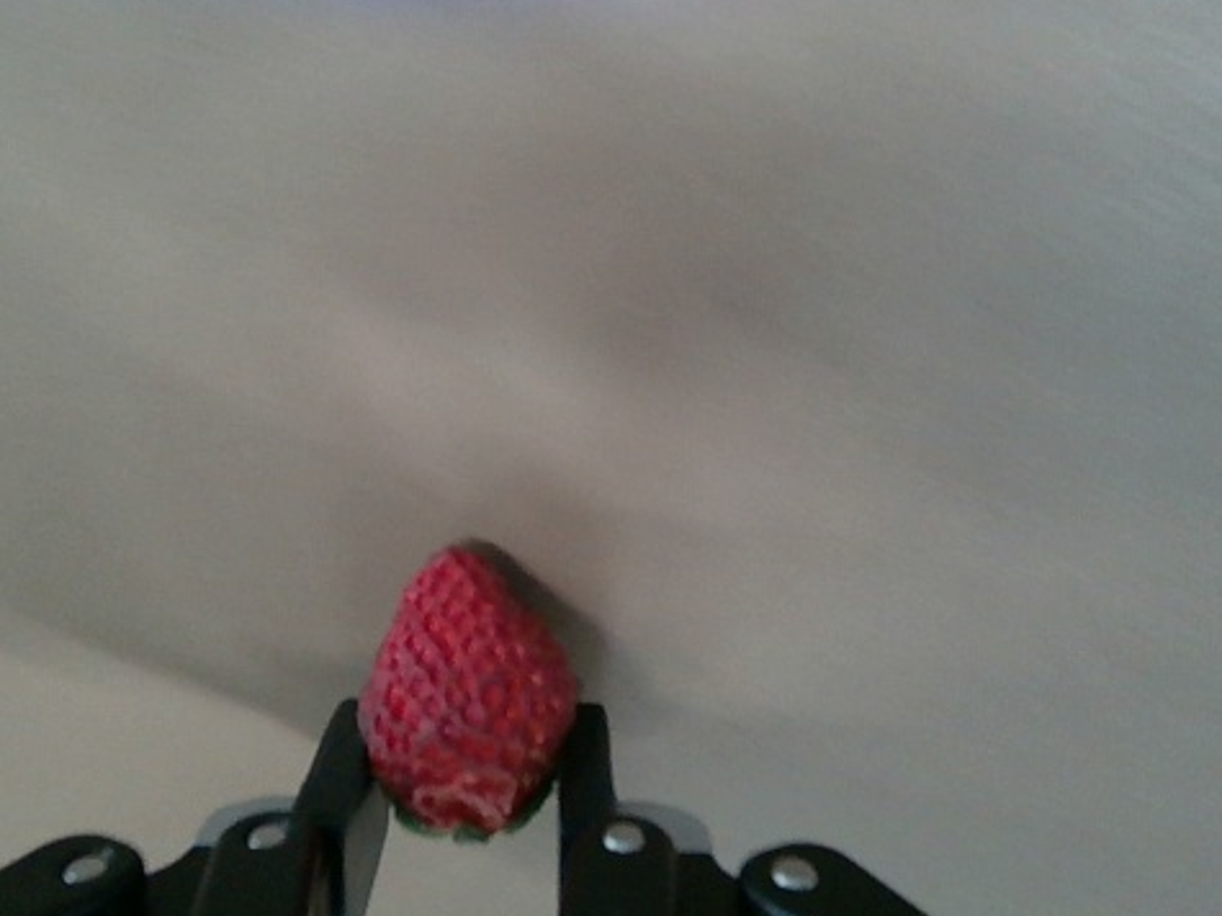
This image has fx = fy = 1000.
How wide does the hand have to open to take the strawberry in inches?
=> Approximately 1.1 in
